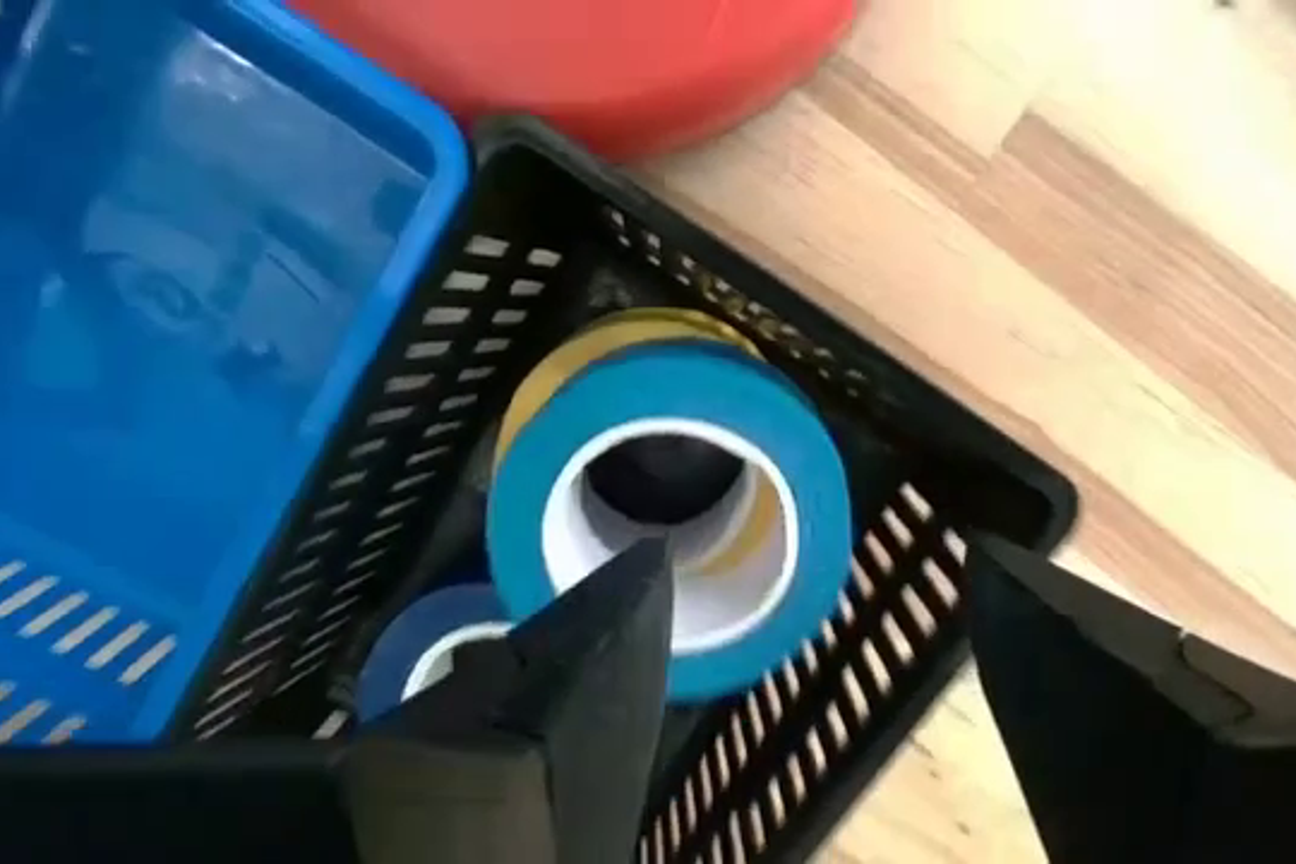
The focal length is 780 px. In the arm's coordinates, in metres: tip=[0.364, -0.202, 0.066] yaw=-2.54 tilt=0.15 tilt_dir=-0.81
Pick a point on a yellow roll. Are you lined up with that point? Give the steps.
Yellow roll: at (632, 327)
Where the gripper would land: (828, 536)
Offset right in the picture ≈ -0.034 m
Offset up in the picture ≈ 0.030 m
Picture right, in the arm's axes = (cos(yaw), sin(yaw)) = (cos(-2.54), sin(-2.54)) = (-0.824, -0.566)
Picture up, in the arm's axes = (-sin(yaw), cos(yaw)) = (0.566, -0.824)
Move = offset right × picture right + offset up × picture up = -0.034 × (-0.824, -0.566) + 0.030 × (0.566, -0.824) = (0.045, -0.005) m
Goal = tip + move = (0.364, -0.202) + (0.045, -0.005) = (0.409, -0.207) m
Distance to move = √(0.045² + (-0.005)²) = 0.045 m
Lined up (within 0.02 m)? 0.045 ≥ 0.02, so no
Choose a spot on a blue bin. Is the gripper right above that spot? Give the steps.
Blue bin: at (222, 176)
Where the gripper would land: (828, 536)
Offset right in the picture ≈ -0.121 m
Offset up in the picture ≈ 0.059 m
Picture right, in the arm's axes = (cos(yaw), sin(yaw)) = (cos(-2.54), sin(-2.54)) = (-0.824, -0.566)
Picture up, in the arm's axes = (-sin(yaw), cos(yaw)) = (0.566, -0.824)
Move = offset right × picture right + offset up × picture up = -0.121 × (-0.824, -0.566) + 0.059 × (0.566, -0.824) = (0.133, 0.020) m
Goal = tip + move = (0.364, -0.202) + (0.133, 0.020) = (0.497, -0.182) m
Distance to move = √(0.133² + 0.020²) = 0.134 m
Lined up (within 0.02 m)? 0.134 ≥ 0.02, so no
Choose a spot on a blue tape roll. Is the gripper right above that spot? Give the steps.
Blue tape roll: at (675, 387)
Where the gripper would land: (828, 536)
Offset right in the picture ≈ -0.024 m
Offset up in the picture ≈ 0.024 m
Picture right, in the arm's axes = (cos(yaw), sin(yaw)) = (cos(-2.54), sin(-2.54)) = (-0.824, -0.566)
Picture up, in the arm's axes = (-sin(yaw), cos(yaw)) = (0.566, -0.824)
Move = offset right × picture right + offset up × picture up = -0.024 × (-0.824, -0.566) + 0.024 × (0.566, -0.824) = (0.033, -0.006) m
Goal = tip + move = (0.364, -0.202) + (0.033, -0.006) = (0.397, -0.208) m
Distance to move = √(0.033² + (-0.006)²) = 0.034 m
Lined up (within 0.02 m)? 0.034 ≥ 0.02, so no
